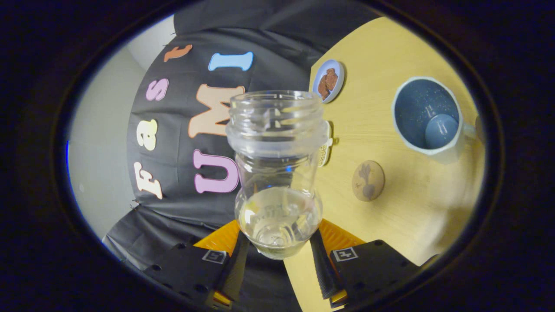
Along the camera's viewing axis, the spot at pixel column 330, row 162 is 39.2 cm out.
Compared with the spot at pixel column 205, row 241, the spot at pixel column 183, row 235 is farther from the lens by 64.2 cm.
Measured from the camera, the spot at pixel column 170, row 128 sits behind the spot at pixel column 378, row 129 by 41.5 cm.
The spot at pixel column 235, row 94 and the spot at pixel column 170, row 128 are 45.8 cm apart.
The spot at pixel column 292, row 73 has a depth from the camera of 66.4 cm.
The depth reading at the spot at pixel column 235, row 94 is 65.9 cm.
